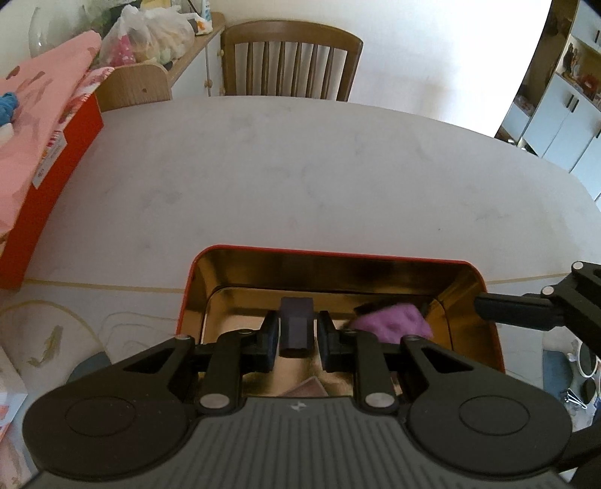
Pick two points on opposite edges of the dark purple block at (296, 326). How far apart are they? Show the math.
True size ~ 3.3 cm
Edge pixels: (295, 358), (297, 297)
Apparent size = sqrt((297 - 295)**2 + (358 - 297)**2) = 61 px
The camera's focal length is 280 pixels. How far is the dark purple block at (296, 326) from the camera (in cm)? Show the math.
Distance = focal length * true size / apparent size = 280 * 3.3 / 61 = 15.1 cm
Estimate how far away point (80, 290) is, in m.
0.186
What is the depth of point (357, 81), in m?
0.918
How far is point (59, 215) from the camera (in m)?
0.226
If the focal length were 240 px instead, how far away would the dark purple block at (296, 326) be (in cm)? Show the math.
Distance = focal length * true size / apparent size = 240 * 3.3 / 61 = 13.0 cm
